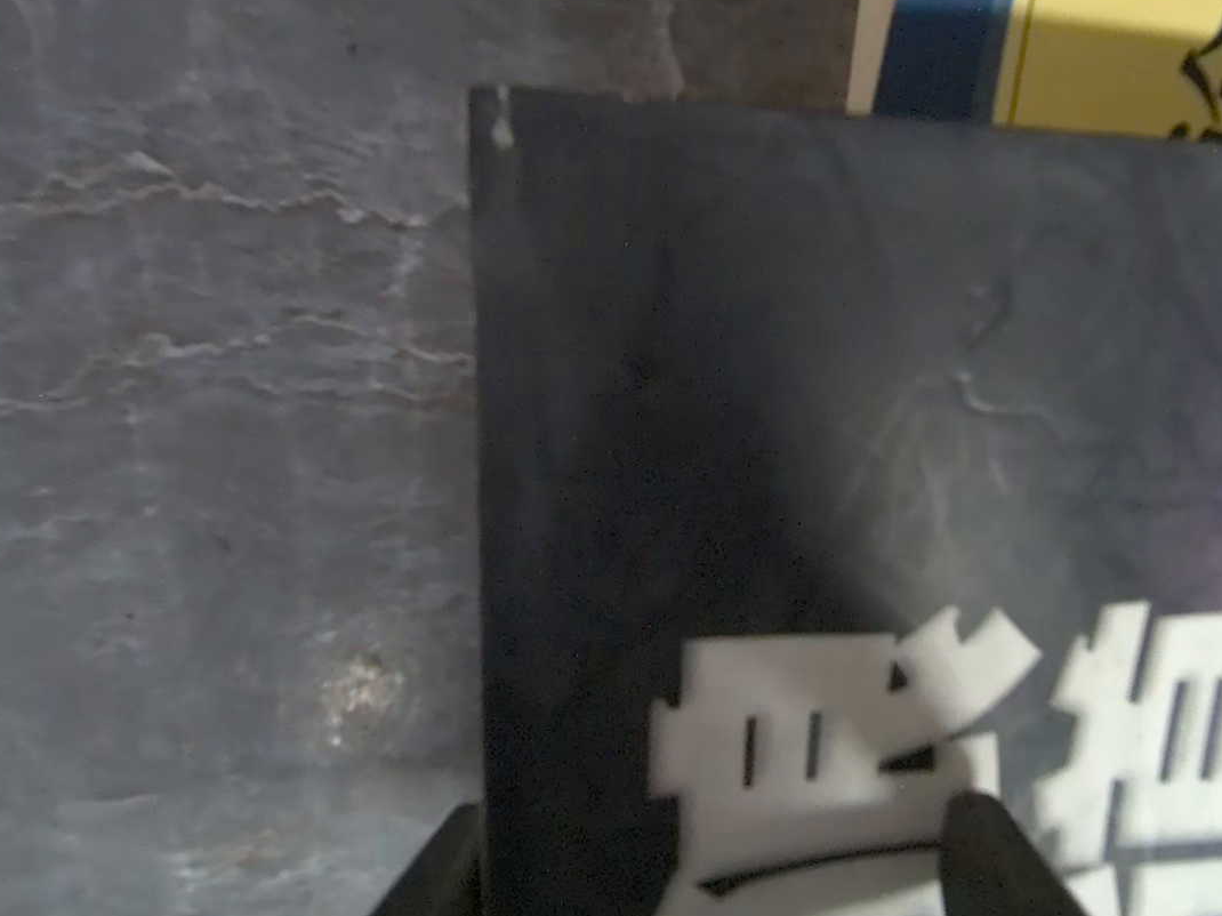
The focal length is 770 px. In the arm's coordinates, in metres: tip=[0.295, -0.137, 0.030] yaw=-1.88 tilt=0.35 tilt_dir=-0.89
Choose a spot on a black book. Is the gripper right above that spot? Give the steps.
Black book: at (1211, 499)
Spot straight below the gripper: (707, 847)
Offset right in the picture ≈ 0.056 m
Offset up in the picture ≈ 0.042 m
Picture right, in the arm's axes = (cos(yaw), sin(yaw)) = (cos(-1.88), sin(-1.88)) = (-0.304, -0.953)
Picture up, in the arm's axes = (-sin(yaw), cos(yaw)) = (0.953, -0.304)
Move = offset right × picture right + offset up × picture up = 0.056 × (-0.304, -0.953) + 0.042 × (0.953, -0.304) = (0.023, -0.066) m
Target = tip + move = (0.295, -0.137) + (0.023, -0.066) = (0.318, -0.203) m
Length of the move = √(0.023² + (-0.066)²) = 0.070 m
Lined up (within 0.02 m)? 0.070 ≥ 0.02, so no
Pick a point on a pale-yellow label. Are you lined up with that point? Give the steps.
Pale-yellow label: at (1172, 33)
Spot straight below the gripper: (707, 847)
Offset right in the picture ≈ 0.056 m
Offset up in the picture ≈ 0.091 m
Picture right, in the arm's axes = (cos(yaw), sin(yaw)) = (cos(-1.88), sin(-1.88)) = (-0.304, -0.953)
Picture up, in the arm's axes = (-sin(yaw), cos(yaw)) = (0.953, -0.304)
Move = offset right × picture right + offset up × picture up = 0.056 × (-0.304, -0.953) + 0.091 × (0.953, -0.304) = (0.070, -0.081) m
Target = tip + move = (0.295, -0.137) + (0.070, -0.081) = (0.365, -0.218) m
Length of the move = √(0.070² + (-0.081)²) = 0.107 m
Lined up (within 0.02 m)? 0.107 ≥ 0.02, so no
